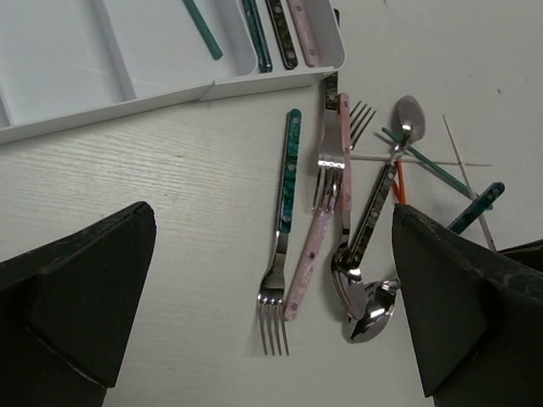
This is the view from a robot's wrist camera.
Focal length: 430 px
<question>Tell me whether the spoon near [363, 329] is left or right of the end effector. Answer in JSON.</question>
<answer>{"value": "right"}</answer>
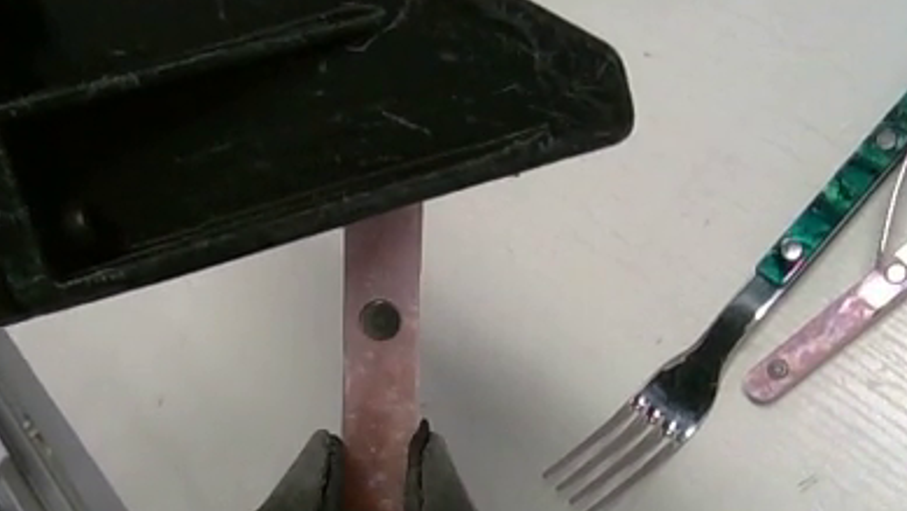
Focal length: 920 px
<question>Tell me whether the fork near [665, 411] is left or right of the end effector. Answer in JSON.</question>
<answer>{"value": "right"}</answer>
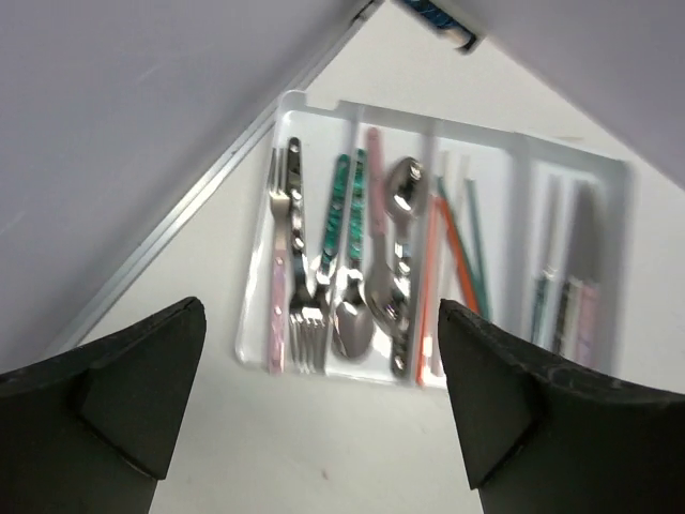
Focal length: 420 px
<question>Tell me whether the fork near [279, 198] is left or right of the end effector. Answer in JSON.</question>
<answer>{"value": "left"}</answer>
